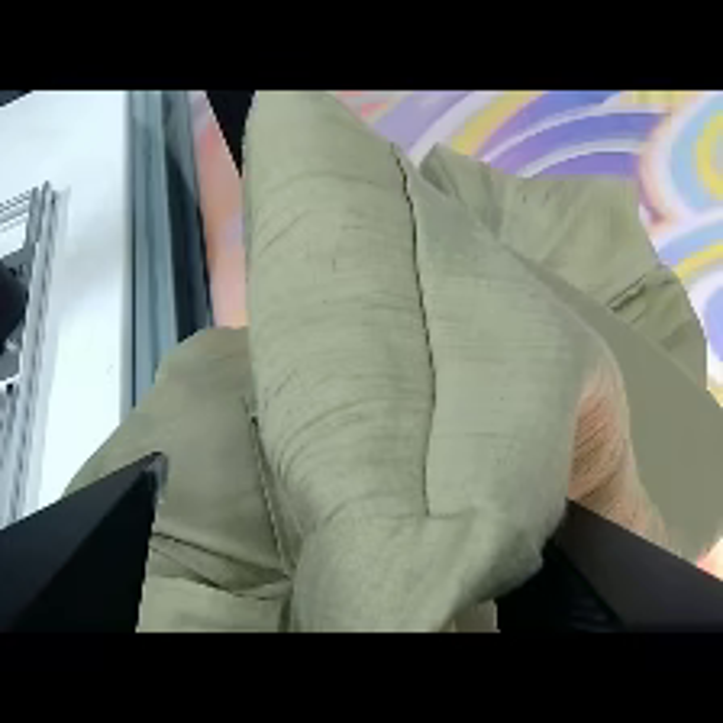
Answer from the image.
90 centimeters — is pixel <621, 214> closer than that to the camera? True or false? true
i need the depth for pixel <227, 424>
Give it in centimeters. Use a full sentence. Seen from the camera, pixel <227, 424> lies at a depth of 47.8 centimeters.
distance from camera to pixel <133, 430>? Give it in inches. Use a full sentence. Looking through the camera, pixel <133, 430> is about 19.9 inches away.
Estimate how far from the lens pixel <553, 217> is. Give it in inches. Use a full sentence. The distance between the lens and pixel <553, 217> is 18.6 inches.
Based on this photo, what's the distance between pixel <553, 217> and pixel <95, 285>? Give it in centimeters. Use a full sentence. The distance separating pixel <553, 217> and pixel <95, 285> is roughly 39.3 centimeters.
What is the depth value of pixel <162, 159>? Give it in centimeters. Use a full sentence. In this image, the depth of pixel <162, 159> is roughly 78.3 centimeters.
